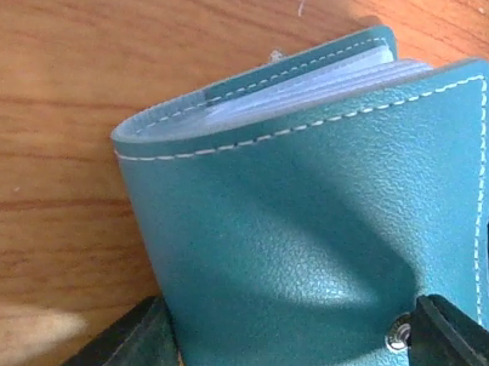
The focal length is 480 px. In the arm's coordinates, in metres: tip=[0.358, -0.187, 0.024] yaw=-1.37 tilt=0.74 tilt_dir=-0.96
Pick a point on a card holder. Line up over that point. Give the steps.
Card holder: pixel (312, 235)
Spot straight below the gripper: (290, 325)
Gap right in the image: about -0.005 m, ignoring height (the point only appears right of the landing spot because of the viewpoint)
Gap up in the image: about 0.022 m
Image right, in the arm's axes = (cos(yaw), sin(yaw)) = (cos(-1.37), sin(-1.37)) = (0.199, -0.980)
Image up, in the arm's axes = (-sin(yaw), cos(yaw)) = (0.980, 0.199)
Move = gap right * image right + gap up * image up = -0.005 * (0.199, -0.980) + 0.022 * (0.980, 0.199) = (0.021, 0.009) m
Target = tip + move = (0.358, -0.187) + (0.021, 0.009) = (0.379, -0.178) m
Distance to move = sqrt(0.021^2 + 0.009^2) = 0.023 m
Already lined up (within 0.02 m)? 0.023 >= 0.02, so no
